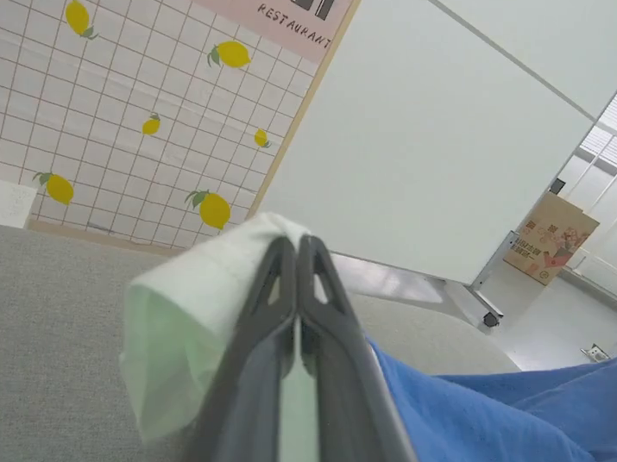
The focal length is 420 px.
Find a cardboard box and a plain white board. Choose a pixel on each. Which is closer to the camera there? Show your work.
Cardboard box: pixel (556, 229), depth ≈ 262.5 cm
Plain white board: pixel (437, 139), depth ≈ 137.1 cm
Depths: 137.1 < 262.5
Closer: plain white board
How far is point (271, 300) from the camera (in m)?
0.09
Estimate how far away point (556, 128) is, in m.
1.51
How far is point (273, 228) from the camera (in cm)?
10.3
